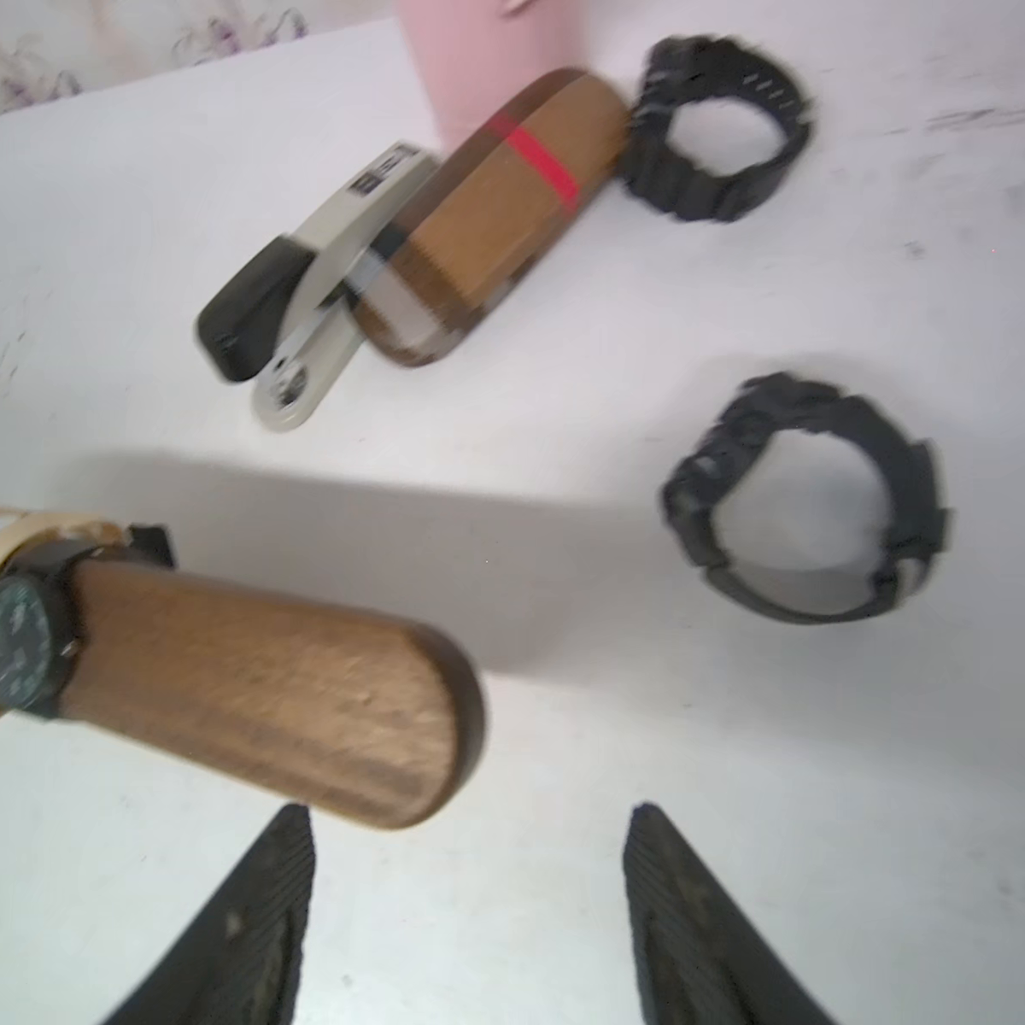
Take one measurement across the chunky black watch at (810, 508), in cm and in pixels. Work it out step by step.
Physical size ≈ 7.6 cm
Endpoints: (707, 434), (920, 586)
Size in the image = √((920 - 707)² + (586 - 434)²) = 262 px
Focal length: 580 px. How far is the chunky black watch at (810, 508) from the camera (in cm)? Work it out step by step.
Depth = focal length · physical size / size in the image = 580 · 7.6 / 262 = 16.8 cm
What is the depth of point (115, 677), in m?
0.18
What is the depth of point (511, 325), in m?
0.28
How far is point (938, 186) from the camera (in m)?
0.24
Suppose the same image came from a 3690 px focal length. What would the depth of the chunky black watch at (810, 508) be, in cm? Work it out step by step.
Depth = focal length · physical size / size in the image = 3690 · 7.6 / 262 = 107.0 cm
